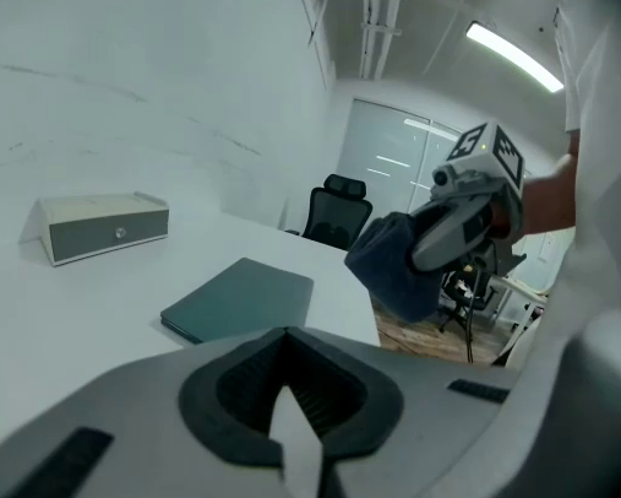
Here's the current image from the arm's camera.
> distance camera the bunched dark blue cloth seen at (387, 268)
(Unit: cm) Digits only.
13.6
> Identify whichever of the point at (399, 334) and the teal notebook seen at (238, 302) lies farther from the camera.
point at (399, 334)
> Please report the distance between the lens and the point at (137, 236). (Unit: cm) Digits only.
25.8
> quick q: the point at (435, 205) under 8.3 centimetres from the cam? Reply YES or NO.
NO
